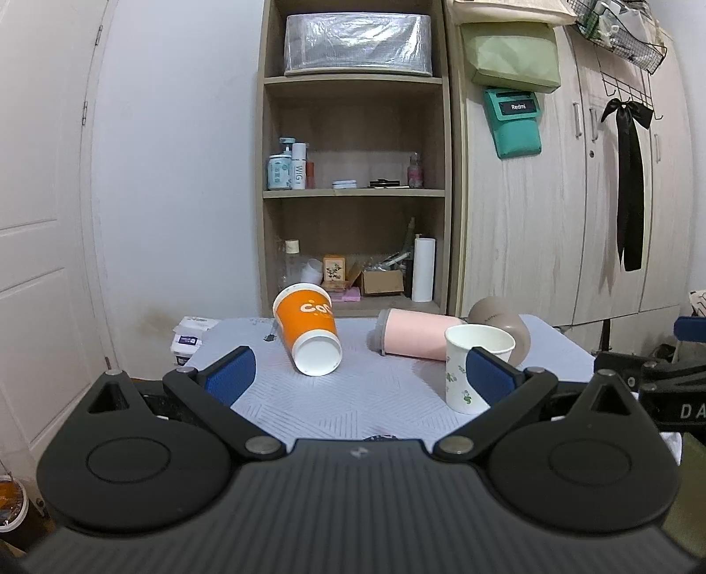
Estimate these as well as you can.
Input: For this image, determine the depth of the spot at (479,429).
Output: 6 cm.
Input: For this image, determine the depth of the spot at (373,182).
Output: 95 cm.
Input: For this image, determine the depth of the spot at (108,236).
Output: 108 cm.
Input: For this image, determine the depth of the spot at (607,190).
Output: 72 cm.
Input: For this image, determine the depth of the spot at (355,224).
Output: 106 cm.
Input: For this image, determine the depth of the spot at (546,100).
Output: 67 cm.
